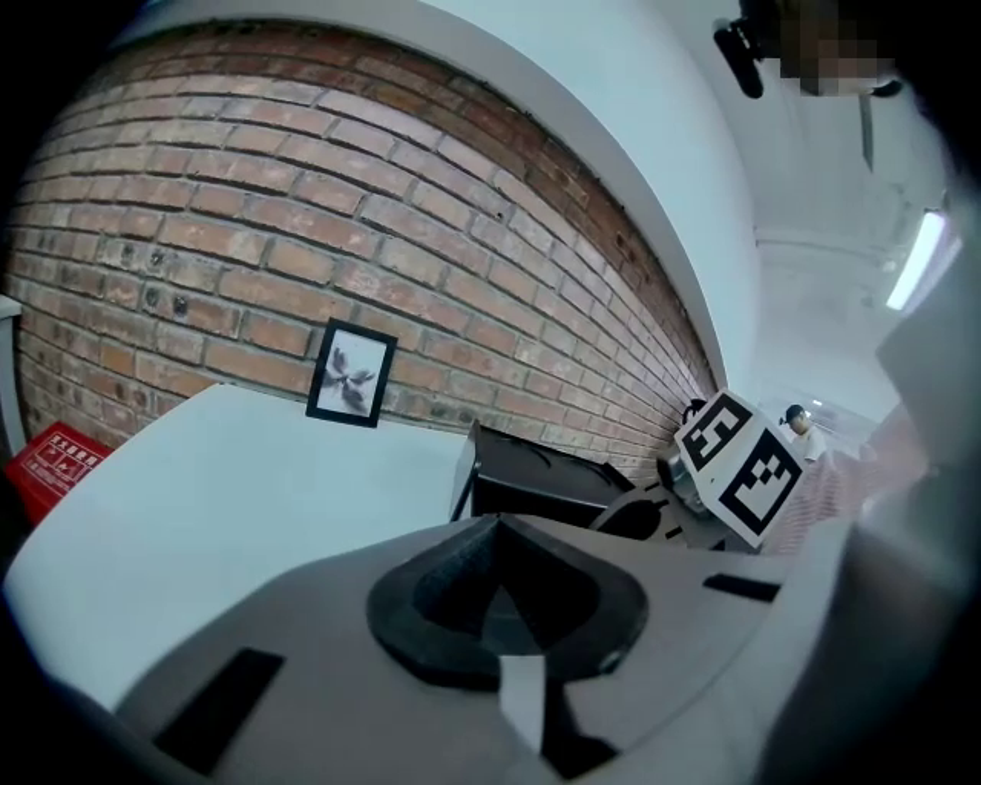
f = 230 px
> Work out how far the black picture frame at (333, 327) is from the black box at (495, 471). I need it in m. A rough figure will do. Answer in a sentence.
That's roughly 0.31 m.
